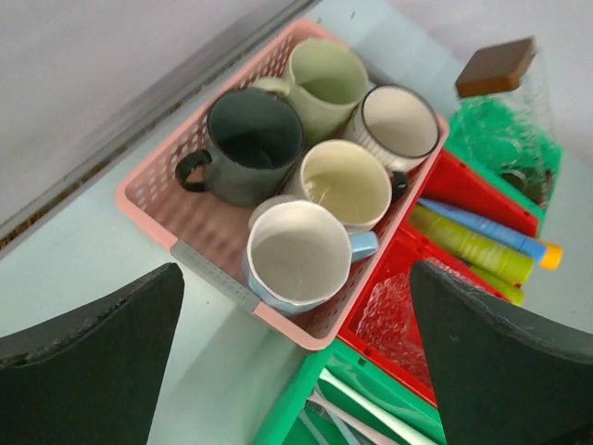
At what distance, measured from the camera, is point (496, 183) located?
1.418 ft

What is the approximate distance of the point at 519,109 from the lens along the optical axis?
1.340 ft

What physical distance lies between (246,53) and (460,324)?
534mm

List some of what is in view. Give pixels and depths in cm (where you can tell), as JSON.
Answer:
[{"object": "white mug", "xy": [400, 121], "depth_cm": 43.0}, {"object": "pale green mug", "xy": [326, 74], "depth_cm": 44.8}, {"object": "toothpaste tubes", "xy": [476, 239], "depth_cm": 40.5}, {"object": "pale blue mug", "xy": [299, 255]}, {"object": "cream mug", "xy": [346, 183], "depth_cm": 42.8}, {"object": "pink basket", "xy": [209, 233], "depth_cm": 40.2}]

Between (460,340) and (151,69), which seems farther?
(151,69)

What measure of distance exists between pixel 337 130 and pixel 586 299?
39.8 centimetres

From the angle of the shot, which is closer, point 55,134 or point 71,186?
point 55,134

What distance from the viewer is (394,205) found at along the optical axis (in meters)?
0.40

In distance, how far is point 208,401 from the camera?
348mm

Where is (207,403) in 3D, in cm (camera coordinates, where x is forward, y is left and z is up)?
(34.8, 7.8, -15.9)

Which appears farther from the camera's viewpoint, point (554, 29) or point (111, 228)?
point (554, 29)

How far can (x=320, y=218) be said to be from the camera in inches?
12.88

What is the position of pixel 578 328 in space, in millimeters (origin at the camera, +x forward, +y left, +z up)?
(492, -353, -133)

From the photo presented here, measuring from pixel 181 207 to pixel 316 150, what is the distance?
147mm

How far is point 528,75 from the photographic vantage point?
15.55 inches

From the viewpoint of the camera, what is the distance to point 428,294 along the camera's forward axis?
0.420 feet

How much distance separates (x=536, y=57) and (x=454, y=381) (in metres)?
0.43

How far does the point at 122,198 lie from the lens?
1.010 feet
